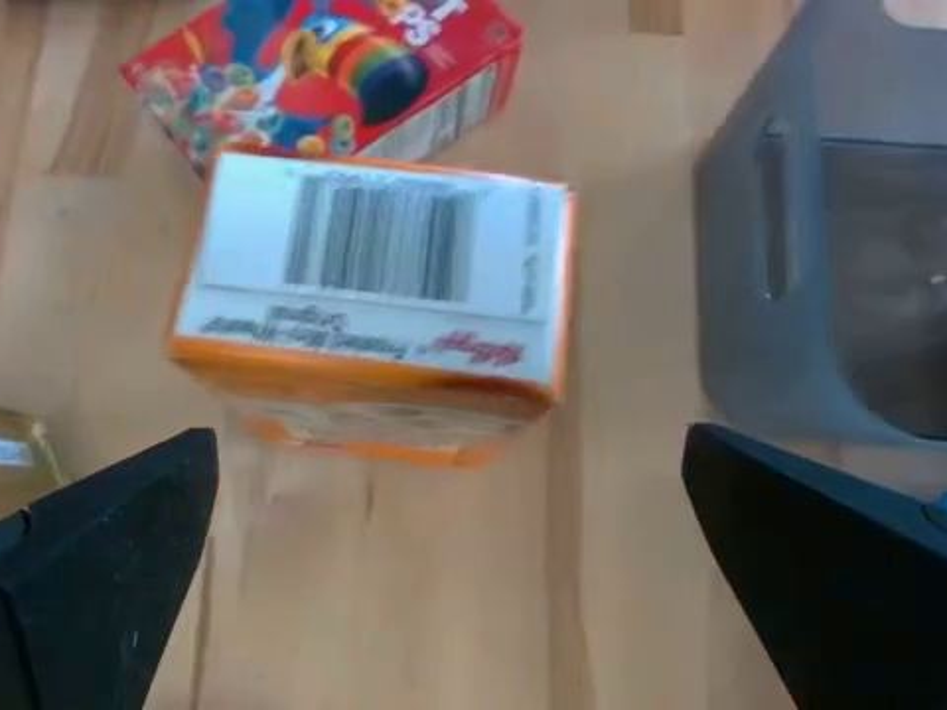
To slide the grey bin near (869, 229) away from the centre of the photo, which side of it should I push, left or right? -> Left
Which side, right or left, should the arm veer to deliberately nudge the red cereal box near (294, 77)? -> Left
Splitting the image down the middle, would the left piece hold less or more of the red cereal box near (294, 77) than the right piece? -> More
